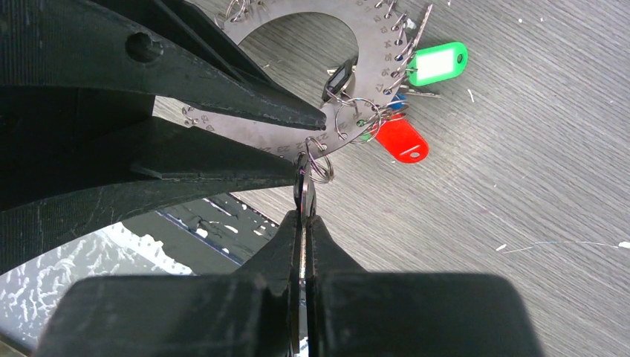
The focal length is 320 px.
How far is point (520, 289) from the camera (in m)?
0.26
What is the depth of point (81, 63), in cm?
7.6
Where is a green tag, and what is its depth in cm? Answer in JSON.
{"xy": [438, 62], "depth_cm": 20.5}
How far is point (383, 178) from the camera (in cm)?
25.6
